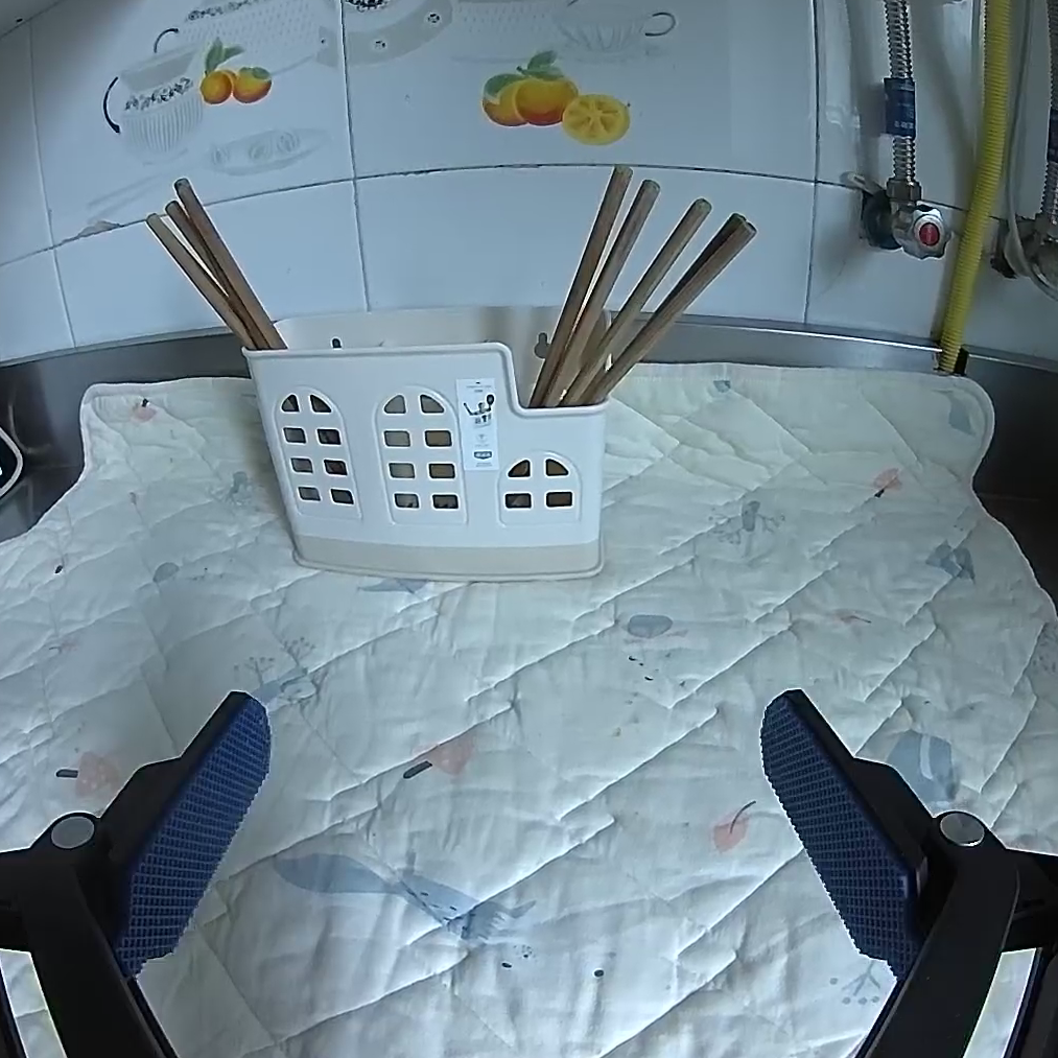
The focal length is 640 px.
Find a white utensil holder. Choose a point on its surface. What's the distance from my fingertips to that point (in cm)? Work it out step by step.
Where the fingertips would meet: at (516, 698), depth ≈ 12.9 cm
White utensil holder: at (410, 454), depth ≈ 33.7 cm
Forward = object depth - fingertip depth = 33.7 - 12.9 = 20.8 cm
Right of the fingertips ≈ -5.4 cm
Down from the fingertips ≈ -7.1 cm
Total distance = √(forward² + right² + down²) = √(20.8² + (-5.4)² + (-7.1)²) = 22.6 cm
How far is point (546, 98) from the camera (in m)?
0.37
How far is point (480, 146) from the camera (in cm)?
39.6
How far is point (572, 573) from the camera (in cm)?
37.4
